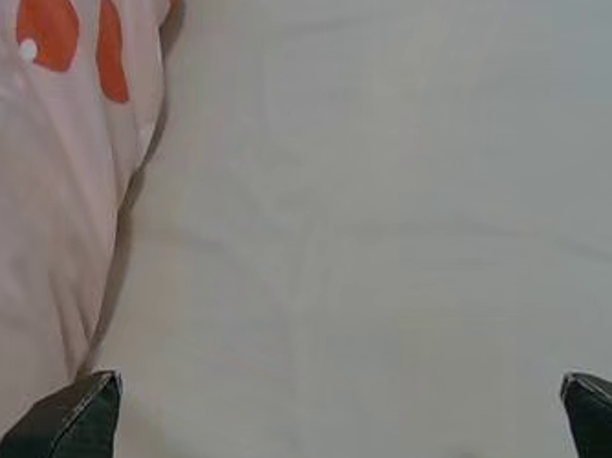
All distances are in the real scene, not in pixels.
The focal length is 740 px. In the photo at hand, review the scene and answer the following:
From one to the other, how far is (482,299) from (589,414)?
0.396ft

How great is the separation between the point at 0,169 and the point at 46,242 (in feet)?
0.092

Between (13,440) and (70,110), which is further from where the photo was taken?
(70,110)

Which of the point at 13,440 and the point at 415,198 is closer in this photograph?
the point at 13,440

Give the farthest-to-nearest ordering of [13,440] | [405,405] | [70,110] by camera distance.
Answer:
1. [70,110]
2. [405,405]
3. [13,440]

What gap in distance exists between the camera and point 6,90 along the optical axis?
0.237 meters

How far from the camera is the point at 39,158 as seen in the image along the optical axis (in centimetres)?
24.9

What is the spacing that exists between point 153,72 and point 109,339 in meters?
0.123

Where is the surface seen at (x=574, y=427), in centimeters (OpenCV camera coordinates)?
(4.1, 3.1, 11.3)

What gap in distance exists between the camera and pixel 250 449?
0.213 m

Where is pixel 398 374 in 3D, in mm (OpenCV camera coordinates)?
(27, 43, 216)

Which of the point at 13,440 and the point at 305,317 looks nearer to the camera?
the point at 13,440

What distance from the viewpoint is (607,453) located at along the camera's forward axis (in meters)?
0.099

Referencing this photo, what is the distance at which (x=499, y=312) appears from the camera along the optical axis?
220 mm

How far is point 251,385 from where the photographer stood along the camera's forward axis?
229mm

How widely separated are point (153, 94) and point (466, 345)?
17.4 cm

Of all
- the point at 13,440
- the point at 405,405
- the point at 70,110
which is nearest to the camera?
the point at 13,440

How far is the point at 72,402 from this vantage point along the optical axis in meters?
0.097

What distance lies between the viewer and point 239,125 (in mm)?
296

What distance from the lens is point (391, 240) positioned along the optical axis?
9.95 inches

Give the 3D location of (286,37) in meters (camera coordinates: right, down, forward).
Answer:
(-0.008, -0.077, 0.309)

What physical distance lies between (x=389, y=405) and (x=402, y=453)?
0.052 feet

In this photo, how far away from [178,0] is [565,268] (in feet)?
0.682
